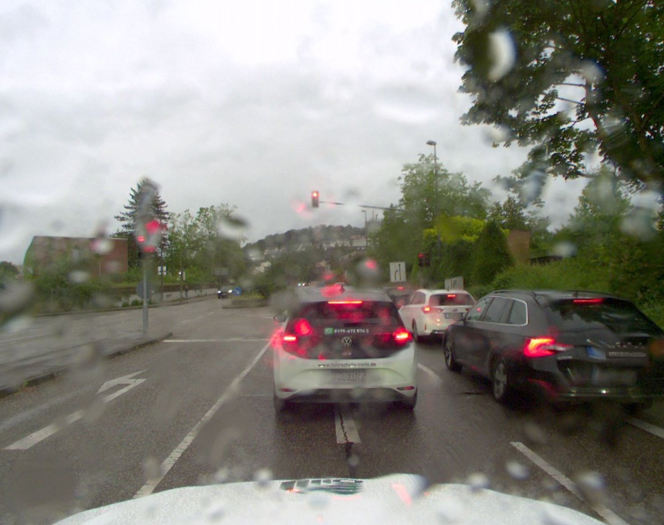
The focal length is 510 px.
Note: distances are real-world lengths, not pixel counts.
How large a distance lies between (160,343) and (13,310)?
29815 millimetres

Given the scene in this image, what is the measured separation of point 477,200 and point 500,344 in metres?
53.6

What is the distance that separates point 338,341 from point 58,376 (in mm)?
5720

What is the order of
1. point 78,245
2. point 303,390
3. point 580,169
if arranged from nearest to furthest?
point 303,390 < point 580,169 < point 78,245

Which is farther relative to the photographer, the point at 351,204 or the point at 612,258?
the point at 351,204

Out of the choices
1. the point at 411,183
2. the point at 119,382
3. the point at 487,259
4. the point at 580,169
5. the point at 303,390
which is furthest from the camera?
the point at 411,183

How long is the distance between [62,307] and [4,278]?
453cm

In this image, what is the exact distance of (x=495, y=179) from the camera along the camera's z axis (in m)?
15.7

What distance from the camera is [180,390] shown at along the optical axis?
24.7 feet

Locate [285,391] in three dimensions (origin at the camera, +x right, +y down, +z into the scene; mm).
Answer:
(-560, 1470, 5815)

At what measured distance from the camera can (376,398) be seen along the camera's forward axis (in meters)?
5.88

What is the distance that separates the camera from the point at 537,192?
15752 mm

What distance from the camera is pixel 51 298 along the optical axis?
39.3 m

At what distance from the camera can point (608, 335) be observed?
5531 millimetres

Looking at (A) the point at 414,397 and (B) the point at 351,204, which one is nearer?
(A) the point at 414,397

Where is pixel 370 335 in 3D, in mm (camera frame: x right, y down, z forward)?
(435, 848, 5921)

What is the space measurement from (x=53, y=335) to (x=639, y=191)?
731 inches

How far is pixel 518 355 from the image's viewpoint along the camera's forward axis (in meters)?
5.85

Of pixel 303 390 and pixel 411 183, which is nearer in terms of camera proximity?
pixel 303 390

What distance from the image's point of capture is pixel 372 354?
593 centimetres

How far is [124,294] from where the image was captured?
44656 mm

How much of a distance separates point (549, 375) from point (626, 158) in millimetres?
8387

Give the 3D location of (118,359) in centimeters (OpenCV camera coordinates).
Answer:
(-478, 214, 1106)
